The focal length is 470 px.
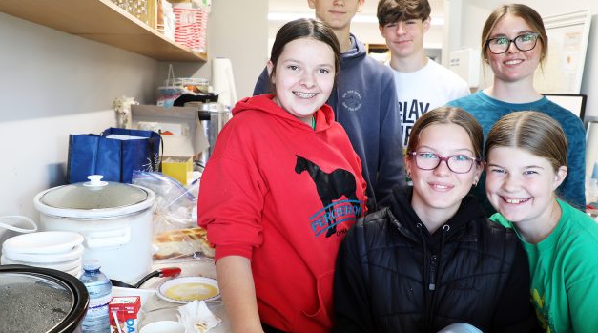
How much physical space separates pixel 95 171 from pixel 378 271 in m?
0.99

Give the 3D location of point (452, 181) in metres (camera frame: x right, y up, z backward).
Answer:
(0.39, -0.04, -1.22)

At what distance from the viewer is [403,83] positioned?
215cm

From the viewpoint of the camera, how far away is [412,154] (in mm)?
1301

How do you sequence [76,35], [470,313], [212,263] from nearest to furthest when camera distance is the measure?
[470,313] → [212,263] → [76,35]

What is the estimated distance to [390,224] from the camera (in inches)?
49.2

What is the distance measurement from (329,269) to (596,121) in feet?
6.82

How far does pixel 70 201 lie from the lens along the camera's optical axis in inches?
49.3

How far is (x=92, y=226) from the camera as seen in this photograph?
3.89ft

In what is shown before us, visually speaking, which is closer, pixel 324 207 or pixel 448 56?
pixel 324 207

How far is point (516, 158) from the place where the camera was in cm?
123

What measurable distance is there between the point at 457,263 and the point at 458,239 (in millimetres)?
60

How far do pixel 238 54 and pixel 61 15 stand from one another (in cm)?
267

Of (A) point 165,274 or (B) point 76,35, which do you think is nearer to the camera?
(A) point 165,274

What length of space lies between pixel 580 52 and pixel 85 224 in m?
2.69

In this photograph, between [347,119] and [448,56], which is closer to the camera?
[347,119]

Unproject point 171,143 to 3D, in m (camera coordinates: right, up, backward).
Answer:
(-0.65, 0.12, -2.40)

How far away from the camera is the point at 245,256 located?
1134 millimetres

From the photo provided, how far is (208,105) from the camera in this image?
2.81 meters

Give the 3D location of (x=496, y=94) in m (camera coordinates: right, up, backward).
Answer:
(0.70, 0.25, -1.69)

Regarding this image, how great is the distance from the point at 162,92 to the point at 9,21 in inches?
67.3

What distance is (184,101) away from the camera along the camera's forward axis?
2.78 meters

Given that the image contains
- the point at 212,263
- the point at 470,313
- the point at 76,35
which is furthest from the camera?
the point at 76,35
